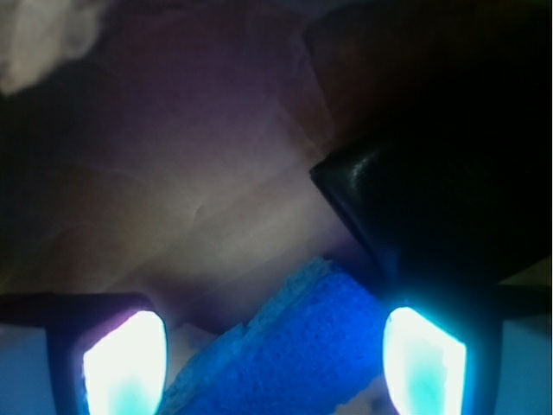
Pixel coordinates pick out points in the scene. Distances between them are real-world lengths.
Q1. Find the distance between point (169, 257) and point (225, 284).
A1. 0.8 in

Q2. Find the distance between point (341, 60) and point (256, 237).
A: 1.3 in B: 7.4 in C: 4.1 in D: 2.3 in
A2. D

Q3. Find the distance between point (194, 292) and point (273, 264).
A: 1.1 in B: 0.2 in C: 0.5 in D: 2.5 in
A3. A

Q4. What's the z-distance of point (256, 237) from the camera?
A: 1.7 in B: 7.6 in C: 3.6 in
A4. C

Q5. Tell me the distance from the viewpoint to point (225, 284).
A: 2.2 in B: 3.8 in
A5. B

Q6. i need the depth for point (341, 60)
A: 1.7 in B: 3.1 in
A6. B

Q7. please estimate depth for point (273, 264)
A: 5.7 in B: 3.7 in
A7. B

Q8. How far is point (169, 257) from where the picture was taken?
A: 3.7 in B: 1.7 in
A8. A

